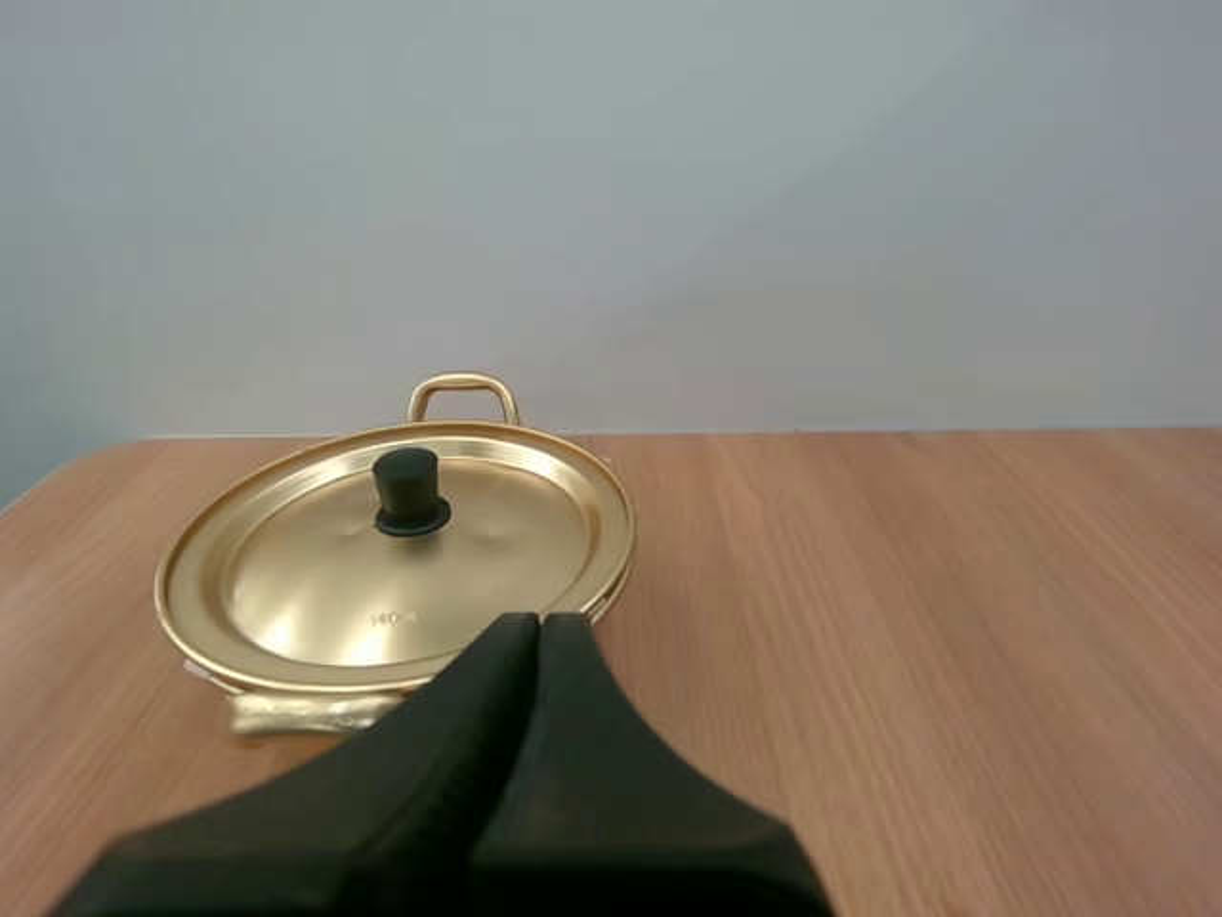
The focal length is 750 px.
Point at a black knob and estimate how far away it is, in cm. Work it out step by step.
Pixel: (411, 493)
Edge pixels: (409, 447), (413, 535)
Span in the image = √((413 - 409)² + (535 - 447)²) = 88 px
Real span ≈ 3.2 cm
Distance = focal length · real span / span in the image = 750 · 3.2 / 88 = 27.3 cm
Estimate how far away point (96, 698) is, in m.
0.303
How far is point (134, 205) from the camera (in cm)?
42.5
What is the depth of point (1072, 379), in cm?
49.2
